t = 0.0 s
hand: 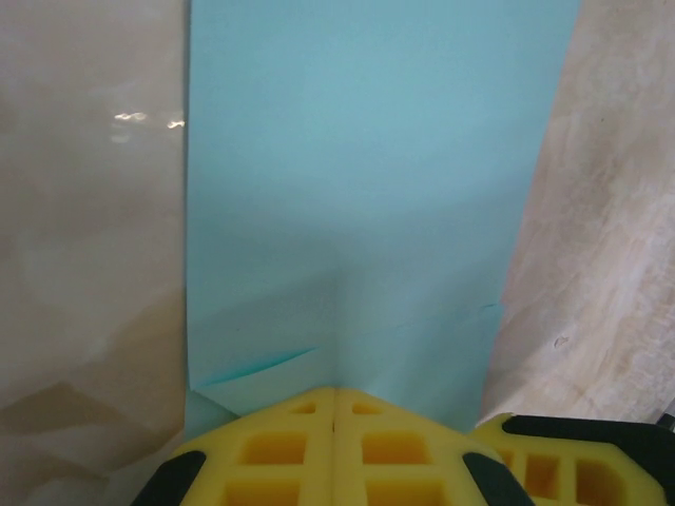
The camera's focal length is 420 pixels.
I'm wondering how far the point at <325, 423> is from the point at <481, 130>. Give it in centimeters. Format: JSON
{"answer_cm": 7.4}
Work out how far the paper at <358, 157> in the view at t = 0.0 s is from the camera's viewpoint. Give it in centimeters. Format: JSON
{"answer_cm": 7.8}
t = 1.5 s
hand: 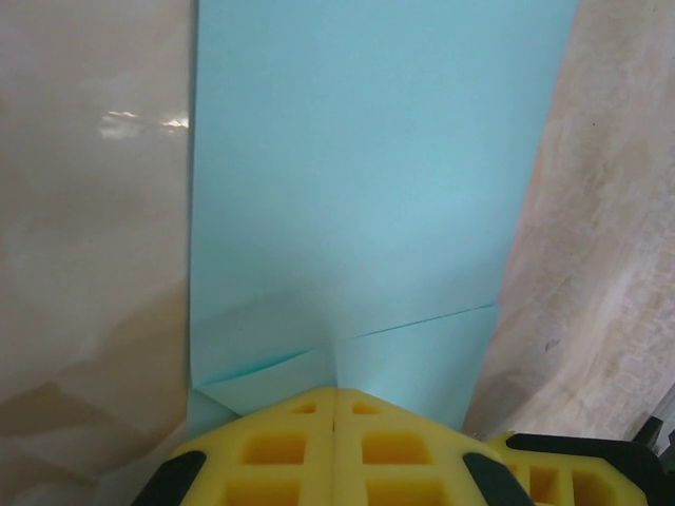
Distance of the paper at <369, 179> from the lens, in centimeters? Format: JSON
{"answer_cm": 8.1}
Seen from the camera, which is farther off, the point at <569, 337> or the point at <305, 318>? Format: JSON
{"answer": "point at <569, 337>"}
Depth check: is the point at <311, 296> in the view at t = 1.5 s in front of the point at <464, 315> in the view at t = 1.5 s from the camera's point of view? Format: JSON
{"answer": true}
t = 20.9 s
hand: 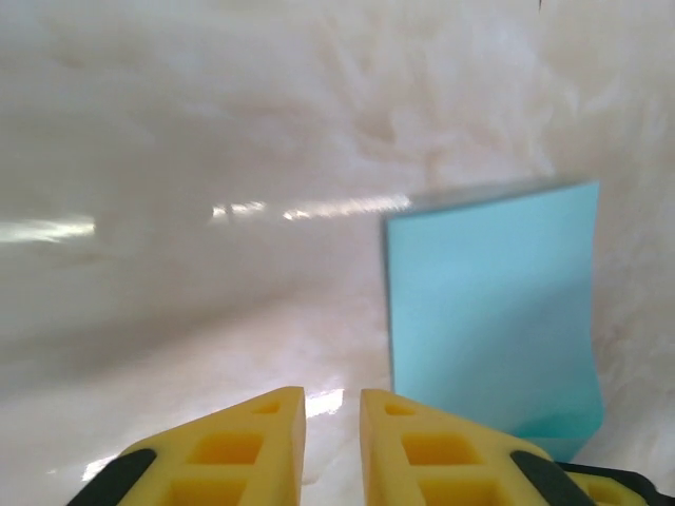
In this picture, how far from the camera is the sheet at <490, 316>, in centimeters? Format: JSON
{"answer_cm": 15.1}
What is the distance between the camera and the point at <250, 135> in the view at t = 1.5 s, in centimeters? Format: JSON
{"answer_cm": 6.3}
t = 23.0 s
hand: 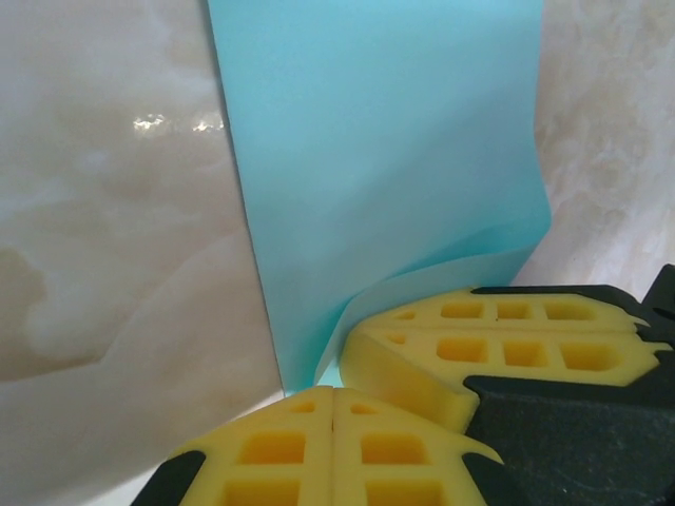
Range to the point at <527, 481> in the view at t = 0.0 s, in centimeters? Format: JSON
{"answer_cm": 9.0}
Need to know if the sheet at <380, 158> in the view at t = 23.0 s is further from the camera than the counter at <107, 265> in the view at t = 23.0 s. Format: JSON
{"answer": true}
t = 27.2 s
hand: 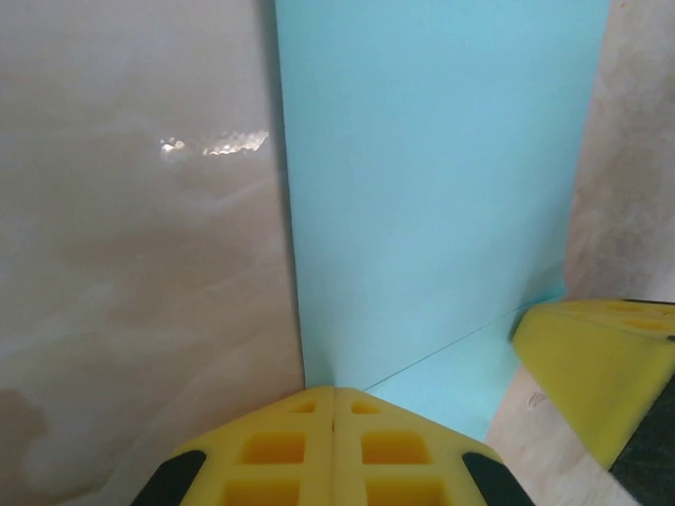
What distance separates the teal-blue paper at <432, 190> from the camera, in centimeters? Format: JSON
{"answer_cm": 9.4}
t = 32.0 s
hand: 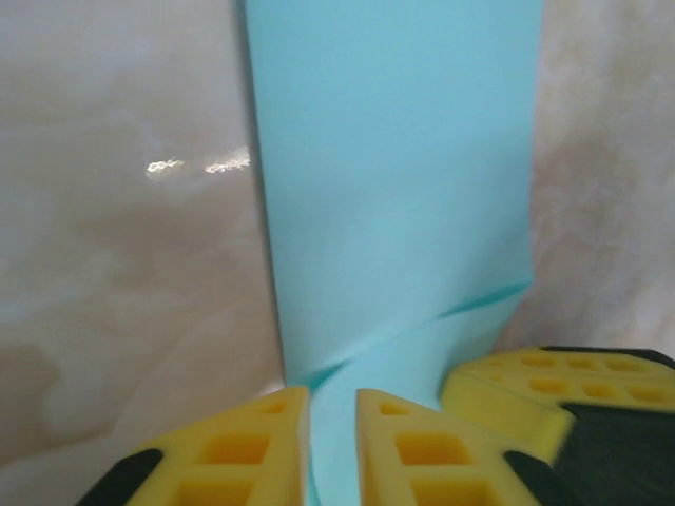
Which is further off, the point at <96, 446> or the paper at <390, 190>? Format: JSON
{"answer": "paper at <390, 190>"}
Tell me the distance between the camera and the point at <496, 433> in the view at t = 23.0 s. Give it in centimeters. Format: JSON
{"answer_cm": 6.9}
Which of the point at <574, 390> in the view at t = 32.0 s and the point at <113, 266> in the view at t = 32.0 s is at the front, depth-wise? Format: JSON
{"answer": "point at <113, 266> in the view at t = 32.0 s"}
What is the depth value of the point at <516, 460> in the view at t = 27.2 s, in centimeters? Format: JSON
{"answer_cm": 15.1}
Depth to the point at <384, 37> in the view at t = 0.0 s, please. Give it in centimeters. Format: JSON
{"answer_cm": 7.2}
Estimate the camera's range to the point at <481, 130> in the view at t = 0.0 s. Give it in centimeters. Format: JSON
{"answer_cm": 9.8}
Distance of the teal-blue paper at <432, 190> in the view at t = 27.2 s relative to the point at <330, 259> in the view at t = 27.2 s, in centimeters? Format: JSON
{"answer_cm": 3.0}
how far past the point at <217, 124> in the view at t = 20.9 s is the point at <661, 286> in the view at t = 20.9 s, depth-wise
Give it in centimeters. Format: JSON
{"answer_cm": 8.5}
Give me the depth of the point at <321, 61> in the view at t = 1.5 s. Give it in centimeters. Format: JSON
{"answer_cm": 6.7}
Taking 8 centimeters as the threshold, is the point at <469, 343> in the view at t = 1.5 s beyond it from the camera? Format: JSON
{"answer": true}
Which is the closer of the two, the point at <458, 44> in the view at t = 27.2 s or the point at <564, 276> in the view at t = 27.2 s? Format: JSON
{"answer": "point at <458, 44> in the view at t = 27.2 s"}
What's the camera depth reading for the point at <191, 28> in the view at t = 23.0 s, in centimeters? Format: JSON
{"answer_cm": 6.8}
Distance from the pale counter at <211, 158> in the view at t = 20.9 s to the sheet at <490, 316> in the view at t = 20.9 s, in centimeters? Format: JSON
{"answer_cm": 11.0}
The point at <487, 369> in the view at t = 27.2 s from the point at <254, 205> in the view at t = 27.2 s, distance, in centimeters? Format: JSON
{"answer_cm": 9.1}
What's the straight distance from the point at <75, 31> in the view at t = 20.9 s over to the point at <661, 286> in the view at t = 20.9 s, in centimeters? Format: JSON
{"answer_cm": 23.9}
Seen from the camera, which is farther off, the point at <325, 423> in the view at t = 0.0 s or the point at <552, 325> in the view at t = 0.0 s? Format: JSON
{"answer": "point at <552, 325> in the view at t = 0.0 s"}
